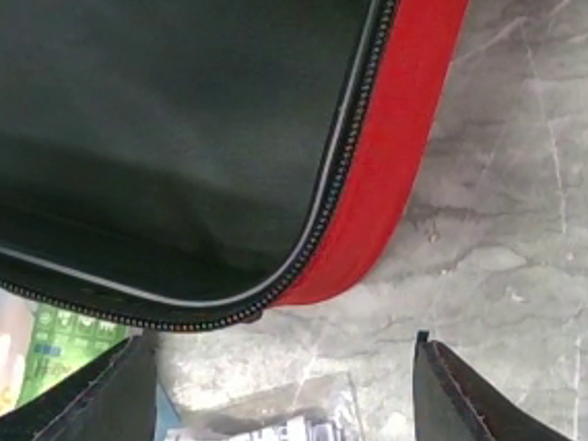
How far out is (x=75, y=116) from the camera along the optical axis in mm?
301

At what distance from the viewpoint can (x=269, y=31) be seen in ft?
0.904

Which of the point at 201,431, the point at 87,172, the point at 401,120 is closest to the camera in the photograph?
the point at 401,120

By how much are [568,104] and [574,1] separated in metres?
0.032

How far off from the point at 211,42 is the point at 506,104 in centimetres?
10.2

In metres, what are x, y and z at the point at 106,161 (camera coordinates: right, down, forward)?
(-0.068, -0.021, 0.296)

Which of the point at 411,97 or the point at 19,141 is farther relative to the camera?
the point at 19,141

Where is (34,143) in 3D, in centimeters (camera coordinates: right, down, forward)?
(-9.7, -2.9, 30.6)

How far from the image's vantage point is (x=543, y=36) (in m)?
0.254

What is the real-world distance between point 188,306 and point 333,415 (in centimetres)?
9.4

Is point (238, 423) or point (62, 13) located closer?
point (238, 423)

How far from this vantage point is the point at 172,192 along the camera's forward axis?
0.944 feet

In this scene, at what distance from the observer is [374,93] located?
18.3cm

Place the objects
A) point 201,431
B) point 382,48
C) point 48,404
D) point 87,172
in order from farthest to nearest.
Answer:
point 87,172
point 201,431
point 382,48
point 48,404

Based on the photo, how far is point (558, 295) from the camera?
249 mm

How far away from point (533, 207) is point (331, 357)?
82 mm

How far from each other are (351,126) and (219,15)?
119 mm

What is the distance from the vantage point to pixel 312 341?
27.4 centimetres

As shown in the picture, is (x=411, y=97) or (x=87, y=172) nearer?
(x=411, y=97)

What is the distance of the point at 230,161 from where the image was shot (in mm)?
281

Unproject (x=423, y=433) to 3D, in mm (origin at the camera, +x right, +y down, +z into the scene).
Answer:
(21, 34, 129)

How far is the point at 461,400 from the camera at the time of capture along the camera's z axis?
108 millimetres

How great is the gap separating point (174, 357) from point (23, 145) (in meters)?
0.098
